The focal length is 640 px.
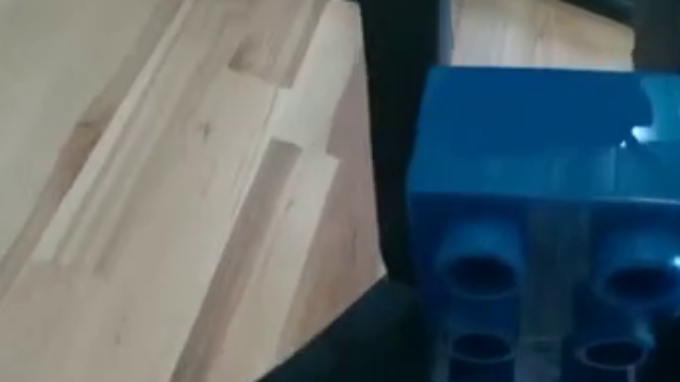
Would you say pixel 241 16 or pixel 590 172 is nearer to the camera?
pixel 590 172

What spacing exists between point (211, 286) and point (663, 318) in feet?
1.033

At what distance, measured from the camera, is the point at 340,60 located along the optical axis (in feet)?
1.481

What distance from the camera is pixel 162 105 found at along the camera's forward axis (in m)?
0.412

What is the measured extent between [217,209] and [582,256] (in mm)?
331

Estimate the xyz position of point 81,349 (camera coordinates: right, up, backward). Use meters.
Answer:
(-0.122, -0.077, -0.341)

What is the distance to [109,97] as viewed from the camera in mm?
409

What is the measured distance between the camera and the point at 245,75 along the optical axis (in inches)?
17.01

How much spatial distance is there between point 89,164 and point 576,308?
35.5cm

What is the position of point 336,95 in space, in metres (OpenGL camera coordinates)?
(-0.001, 0.064, -0.437)

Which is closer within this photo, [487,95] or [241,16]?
[487,95]

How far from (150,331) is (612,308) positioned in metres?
0.310

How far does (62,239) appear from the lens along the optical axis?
36.5 centimetres

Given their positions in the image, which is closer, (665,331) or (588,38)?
(665,331)

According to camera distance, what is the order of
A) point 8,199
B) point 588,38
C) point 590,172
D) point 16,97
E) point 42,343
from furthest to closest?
point 588,38 > point 16,97 > point 8,199 > point 42,343 > point 590,172

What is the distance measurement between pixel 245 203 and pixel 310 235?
1.65 inches

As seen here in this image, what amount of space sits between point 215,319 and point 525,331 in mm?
293

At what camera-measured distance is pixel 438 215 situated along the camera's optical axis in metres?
0.068

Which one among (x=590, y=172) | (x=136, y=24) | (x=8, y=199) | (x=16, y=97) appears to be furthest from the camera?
(x=136, y=24)

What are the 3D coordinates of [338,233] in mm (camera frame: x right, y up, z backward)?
(1, -25, -389)

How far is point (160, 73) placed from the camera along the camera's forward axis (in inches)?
16.64

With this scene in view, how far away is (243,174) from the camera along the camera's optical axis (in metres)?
0.399

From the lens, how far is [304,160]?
0.410m
